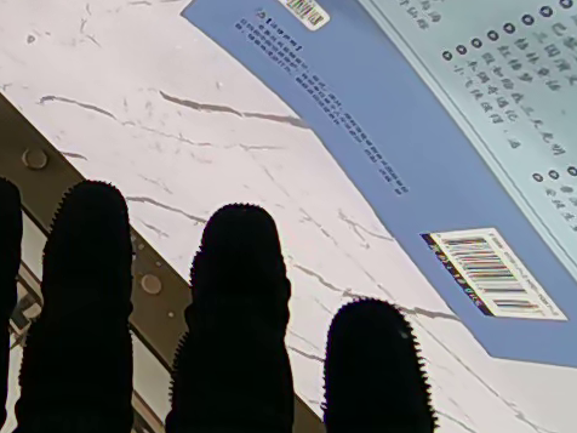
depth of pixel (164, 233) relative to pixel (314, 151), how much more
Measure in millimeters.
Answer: 167
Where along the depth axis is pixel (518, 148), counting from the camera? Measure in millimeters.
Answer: 168
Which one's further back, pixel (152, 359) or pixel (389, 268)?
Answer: pixel (152, 359)
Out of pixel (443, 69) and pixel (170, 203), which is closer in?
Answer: pixel (443, 69)
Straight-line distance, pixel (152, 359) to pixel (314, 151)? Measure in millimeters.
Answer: 275
